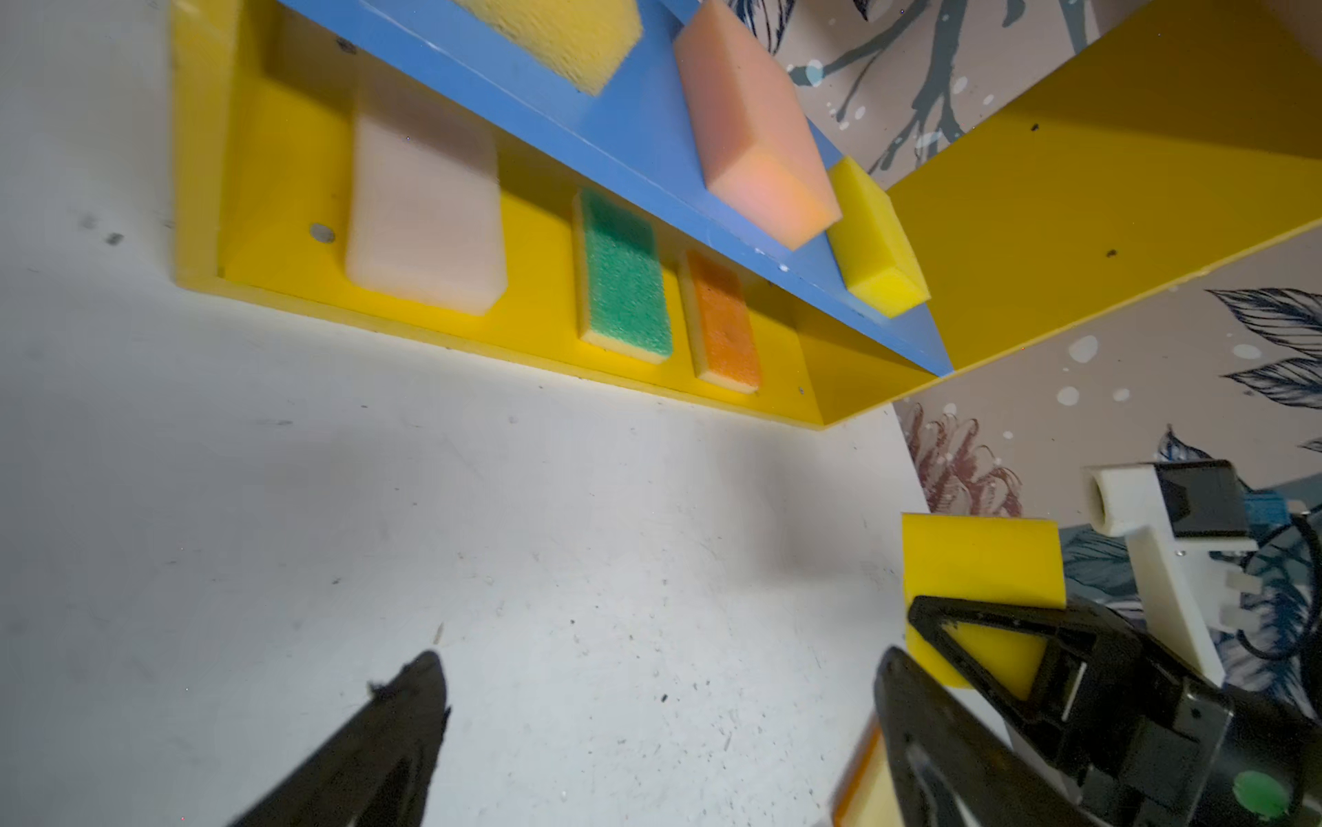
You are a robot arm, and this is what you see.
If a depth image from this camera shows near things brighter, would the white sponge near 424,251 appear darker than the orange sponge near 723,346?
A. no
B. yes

A

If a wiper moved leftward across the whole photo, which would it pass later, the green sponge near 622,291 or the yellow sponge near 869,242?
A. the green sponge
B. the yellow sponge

A

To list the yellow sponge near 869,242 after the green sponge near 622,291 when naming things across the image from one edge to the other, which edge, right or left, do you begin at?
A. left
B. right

A

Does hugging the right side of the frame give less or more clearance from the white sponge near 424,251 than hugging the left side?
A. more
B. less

A

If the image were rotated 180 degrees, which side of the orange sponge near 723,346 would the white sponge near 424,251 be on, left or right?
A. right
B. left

A

